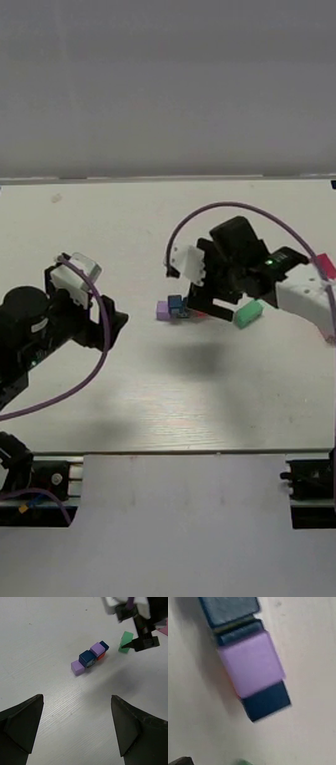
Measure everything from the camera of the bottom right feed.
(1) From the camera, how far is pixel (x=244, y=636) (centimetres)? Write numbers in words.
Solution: nineteen centimetres
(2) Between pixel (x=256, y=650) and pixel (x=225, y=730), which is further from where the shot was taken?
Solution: pixel (x=225, y=730)
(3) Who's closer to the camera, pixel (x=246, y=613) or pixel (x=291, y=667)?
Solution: pixel (x=246, y=613)
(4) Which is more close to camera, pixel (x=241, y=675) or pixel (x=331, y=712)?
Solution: pixel (x=241, y=675)
